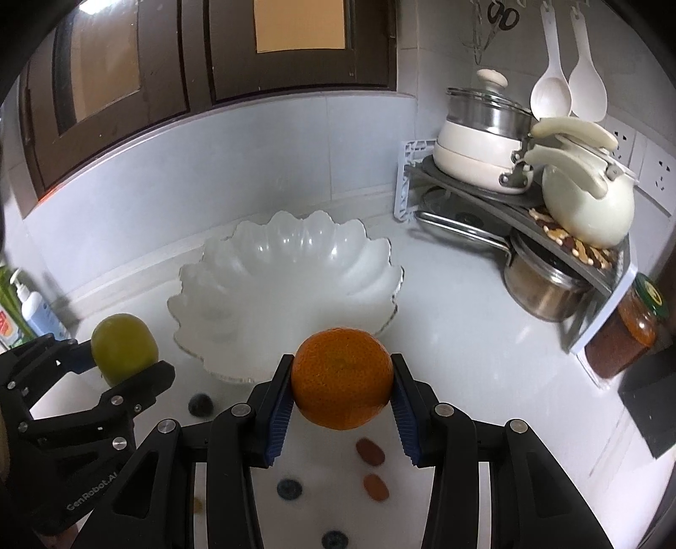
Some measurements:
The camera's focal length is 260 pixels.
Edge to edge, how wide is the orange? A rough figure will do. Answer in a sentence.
The orange has a width of 4 cm.
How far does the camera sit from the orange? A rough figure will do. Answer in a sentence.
The orange has a depth from the camera of 9 cm.
